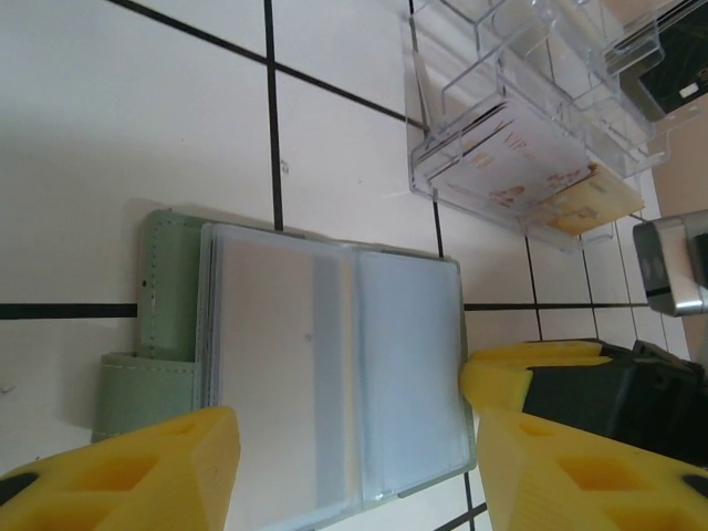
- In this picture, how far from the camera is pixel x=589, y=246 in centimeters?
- Roughly 37.5 cm.
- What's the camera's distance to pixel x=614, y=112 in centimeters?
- Roughly 28.0 cm.
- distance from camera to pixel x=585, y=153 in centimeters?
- Roughly 23.8 cm.
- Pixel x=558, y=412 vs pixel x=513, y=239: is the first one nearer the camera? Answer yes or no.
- Yes.
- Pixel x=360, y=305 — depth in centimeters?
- Roughly 17.4 cm.
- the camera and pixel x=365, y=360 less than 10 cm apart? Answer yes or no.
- No.
